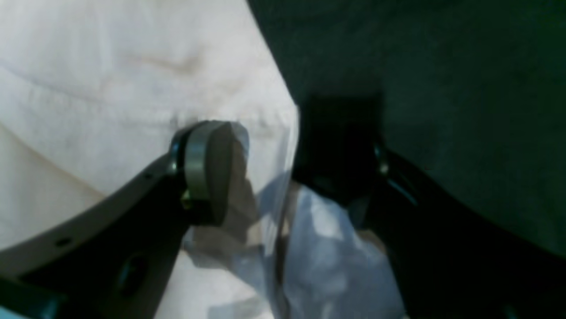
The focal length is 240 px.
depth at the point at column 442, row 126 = 0.114 meters.
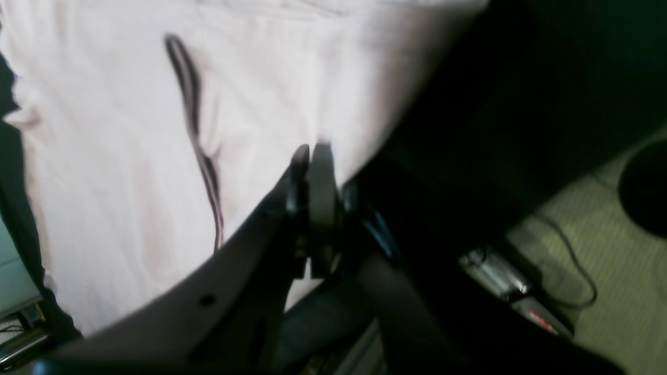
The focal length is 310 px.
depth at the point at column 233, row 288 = 0.059 meters.
